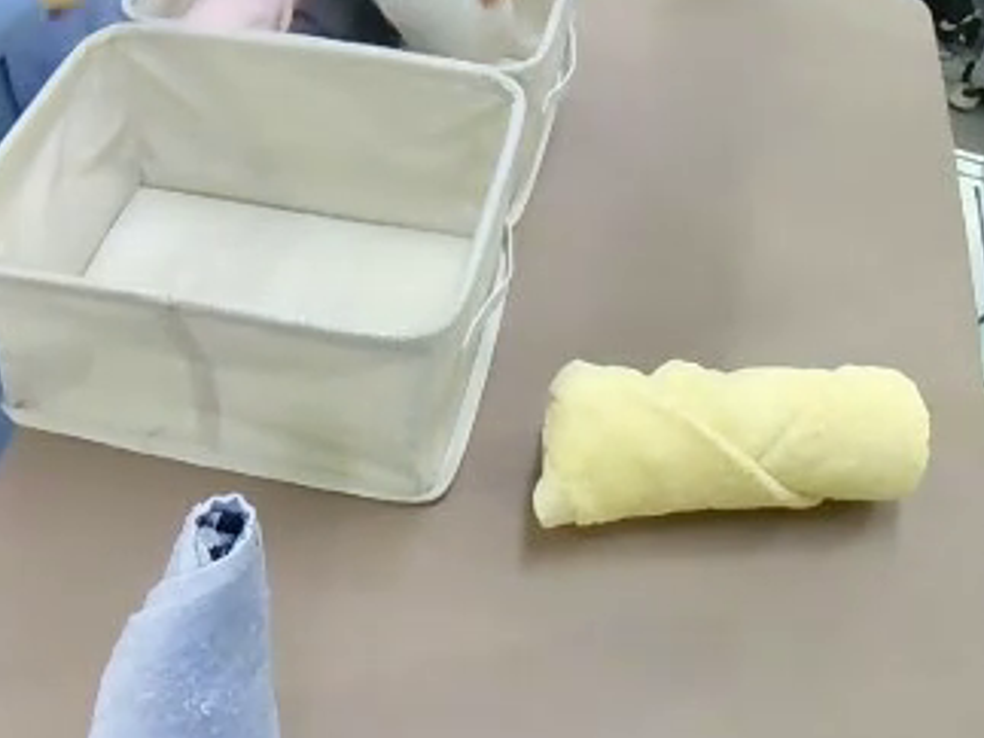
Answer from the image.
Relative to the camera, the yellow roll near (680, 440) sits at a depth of 57.3cm.
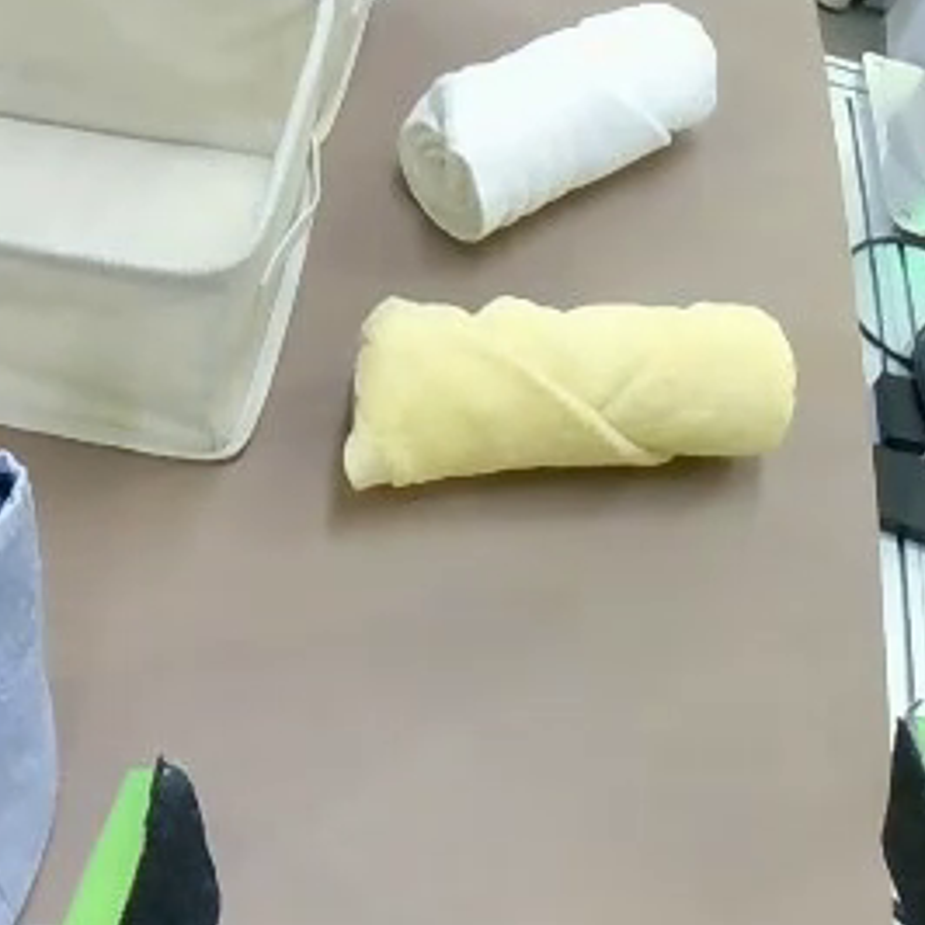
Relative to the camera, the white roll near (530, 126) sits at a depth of 68.1cm.
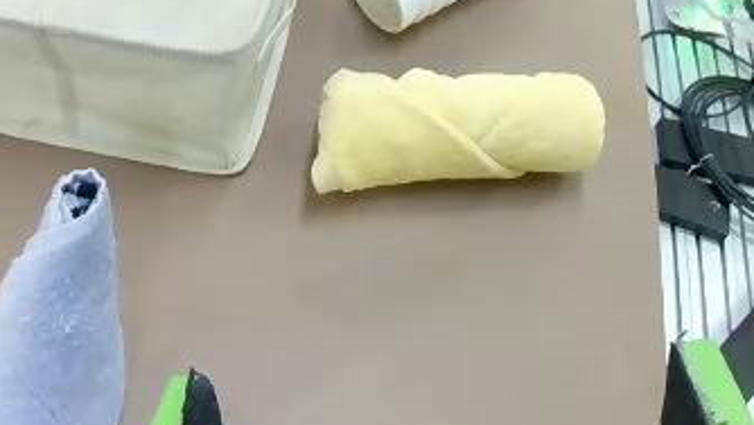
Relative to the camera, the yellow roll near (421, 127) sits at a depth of 57.3cm.
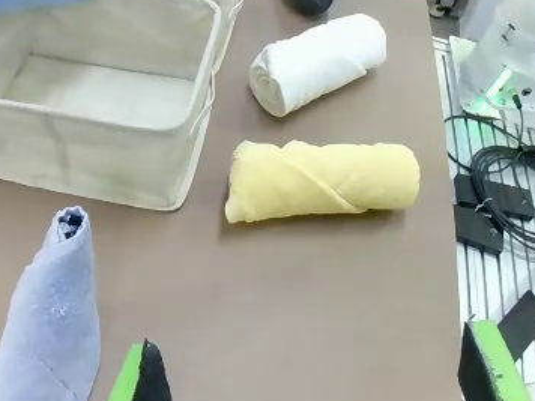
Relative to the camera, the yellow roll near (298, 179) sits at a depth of 57.3cm.
